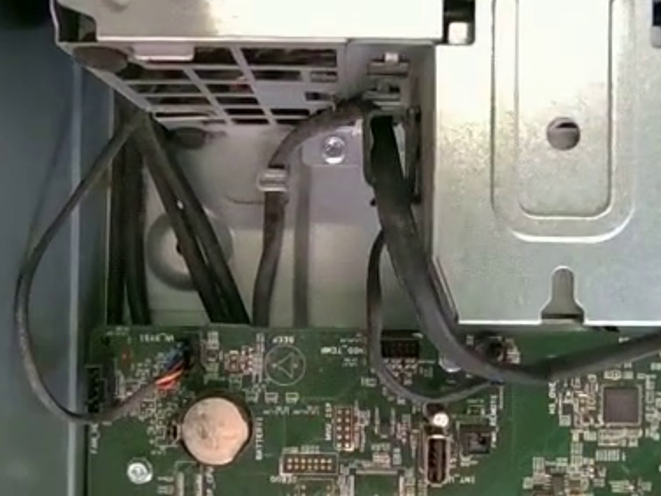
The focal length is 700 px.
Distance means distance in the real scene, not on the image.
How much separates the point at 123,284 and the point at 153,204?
1.11 inches

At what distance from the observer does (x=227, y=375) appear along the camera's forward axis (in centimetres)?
21.2

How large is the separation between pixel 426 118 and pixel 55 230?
10.4 centimetres

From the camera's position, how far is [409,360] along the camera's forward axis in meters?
0.211

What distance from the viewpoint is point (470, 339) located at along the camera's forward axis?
21.1 cm

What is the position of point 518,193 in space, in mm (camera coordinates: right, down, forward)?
(35, -10, 130)

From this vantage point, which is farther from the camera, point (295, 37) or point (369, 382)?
point (369, 382)

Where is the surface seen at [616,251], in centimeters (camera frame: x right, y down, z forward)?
(5.4, 0.1, 13.0)

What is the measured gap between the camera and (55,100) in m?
0.192

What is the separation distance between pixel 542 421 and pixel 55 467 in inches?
5.68

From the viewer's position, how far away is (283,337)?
0.697 ft

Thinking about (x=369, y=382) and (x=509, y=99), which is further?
(x=369, y=382)

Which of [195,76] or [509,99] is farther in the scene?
[195,76]

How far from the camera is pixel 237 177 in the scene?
0.755 feet

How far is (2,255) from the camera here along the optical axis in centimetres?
16.5

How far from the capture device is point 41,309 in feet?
0.606

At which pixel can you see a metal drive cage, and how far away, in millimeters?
(565,92), 131 millimeters

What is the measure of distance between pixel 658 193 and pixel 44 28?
6.11 inches
